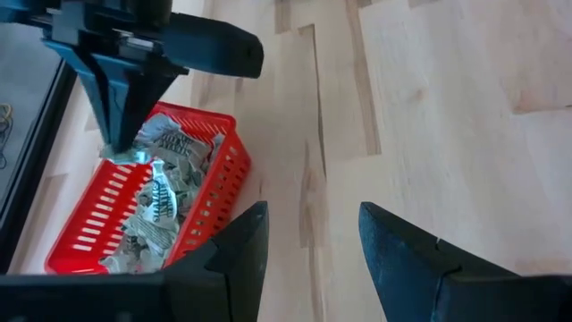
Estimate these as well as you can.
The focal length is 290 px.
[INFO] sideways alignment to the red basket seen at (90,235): 6.8 inches left
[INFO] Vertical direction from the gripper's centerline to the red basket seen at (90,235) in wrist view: down
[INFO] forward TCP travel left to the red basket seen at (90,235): 4.0 inches
